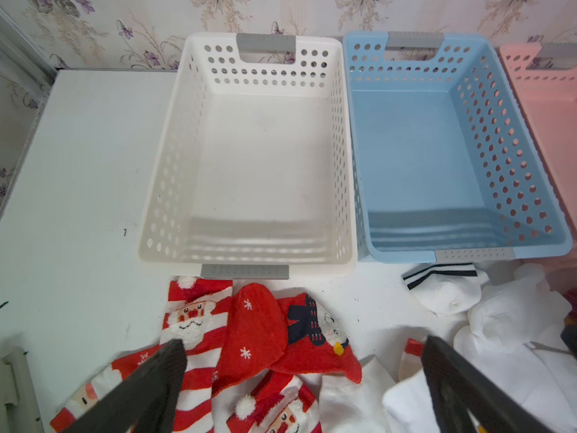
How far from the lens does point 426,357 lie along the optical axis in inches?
3.57

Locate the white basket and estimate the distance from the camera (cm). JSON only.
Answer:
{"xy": [158, 188], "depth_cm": 26.1}

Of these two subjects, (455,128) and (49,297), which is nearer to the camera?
(49,297)

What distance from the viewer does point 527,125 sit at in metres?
0.275

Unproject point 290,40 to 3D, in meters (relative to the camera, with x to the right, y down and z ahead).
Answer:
(0.003, -0.223, 0.325)

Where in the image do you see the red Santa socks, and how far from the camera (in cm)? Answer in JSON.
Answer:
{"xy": [252, 329], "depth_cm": 26.1}

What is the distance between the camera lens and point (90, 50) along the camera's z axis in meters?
0.420

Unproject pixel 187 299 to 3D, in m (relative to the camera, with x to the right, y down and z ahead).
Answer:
(-0.117, 0.090, 0.294)

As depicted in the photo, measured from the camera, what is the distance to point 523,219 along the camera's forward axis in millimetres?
268

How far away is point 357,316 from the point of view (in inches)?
11.26

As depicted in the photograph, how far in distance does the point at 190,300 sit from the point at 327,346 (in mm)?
164

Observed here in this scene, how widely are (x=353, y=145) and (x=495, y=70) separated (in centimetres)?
23.8

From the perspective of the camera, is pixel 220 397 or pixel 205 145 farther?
pixel 205 145

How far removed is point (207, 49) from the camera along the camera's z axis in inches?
13.38

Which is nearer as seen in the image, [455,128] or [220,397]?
[220,397]

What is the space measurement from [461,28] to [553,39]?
18.4cm

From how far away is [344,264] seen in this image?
8.78 inches

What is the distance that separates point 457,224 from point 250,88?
1.185ft

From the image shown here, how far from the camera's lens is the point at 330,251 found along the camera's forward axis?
308mm
